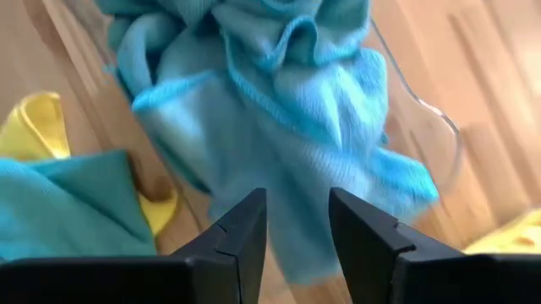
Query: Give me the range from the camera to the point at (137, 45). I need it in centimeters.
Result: The camera is 15.7 cm from the point at (137, 45).
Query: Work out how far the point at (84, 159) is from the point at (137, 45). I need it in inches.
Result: Close to 4.8 in.
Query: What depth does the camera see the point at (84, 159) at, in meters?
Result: Its depth is about 0.224 m.
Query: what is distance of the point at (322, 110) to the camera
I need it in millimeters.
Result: Maybe 136 mm.
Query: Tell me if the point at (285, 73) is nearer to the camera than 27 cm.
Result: Yes.
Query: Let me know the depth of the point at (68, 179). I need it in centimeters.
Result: Its depth is about 21.7 cm.
